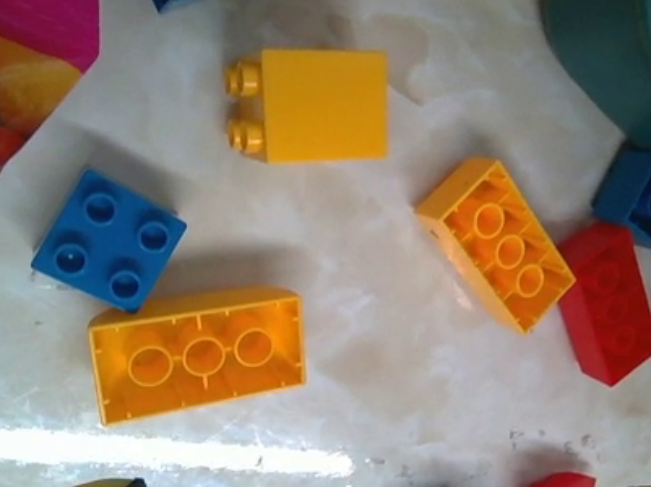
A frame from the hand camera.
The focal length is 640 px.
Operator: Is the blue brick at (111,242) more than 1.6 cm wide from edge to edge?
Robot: yes
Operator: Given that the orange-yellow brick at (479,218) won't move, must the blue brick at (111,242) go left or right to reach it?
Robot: right
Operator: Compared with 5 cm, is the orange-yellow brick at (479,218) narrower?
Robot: yes
